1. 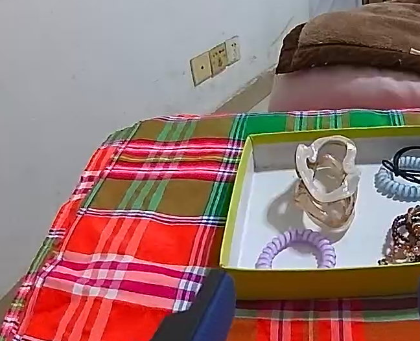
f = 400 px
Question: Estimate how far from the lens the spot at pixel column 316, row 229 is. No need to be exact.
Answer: roughly 28 cm

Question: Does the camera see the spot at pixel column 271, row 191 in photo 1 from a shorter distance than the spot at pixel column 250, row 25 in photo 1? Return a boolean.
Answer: true

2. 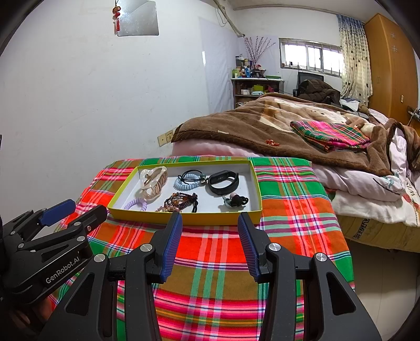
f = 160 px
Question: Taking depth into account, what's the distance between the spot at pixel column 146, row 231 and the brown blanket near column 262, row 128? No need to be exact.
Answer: roughly 59 cm

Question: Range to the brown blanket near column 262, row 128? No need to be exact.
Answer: roughly 64 cm

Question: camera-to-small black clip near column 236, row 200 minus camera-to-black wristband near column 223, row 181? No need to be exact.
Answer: roughly -8 cm

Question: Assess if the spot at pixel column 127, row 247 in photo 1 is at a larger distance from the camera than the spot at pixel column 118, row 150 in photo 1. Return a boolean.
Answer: false

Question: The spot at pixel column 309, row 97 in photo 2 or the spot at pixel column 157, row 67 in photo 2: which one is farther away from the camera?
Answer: the spot at pixel column 309, row 97 in photo 2

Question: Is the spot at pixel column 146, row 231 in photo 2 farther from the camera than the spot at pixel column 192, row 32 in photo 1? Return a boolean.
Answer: false

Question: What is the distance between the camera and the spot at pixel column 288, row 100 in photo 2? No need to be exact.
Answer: roughly 139 cm

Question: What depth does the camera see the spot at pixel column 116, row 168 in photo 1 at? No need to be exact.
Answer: roughly 40 cm

